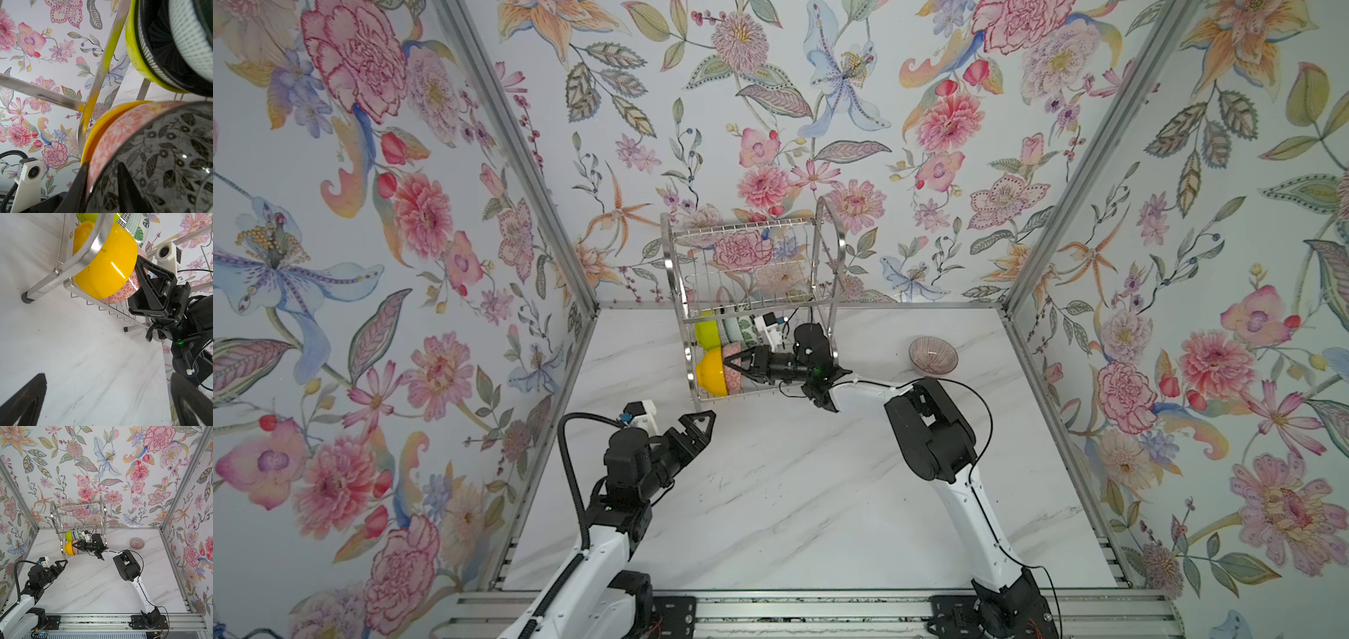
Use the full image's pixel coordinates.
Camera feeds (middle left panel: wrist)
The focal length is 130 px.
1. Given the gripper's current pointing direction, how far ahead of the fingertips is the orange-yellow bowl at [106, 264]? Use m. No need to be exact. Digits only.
0.10
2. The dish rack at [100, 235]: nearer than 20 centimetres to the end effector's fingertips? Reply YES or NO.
YES
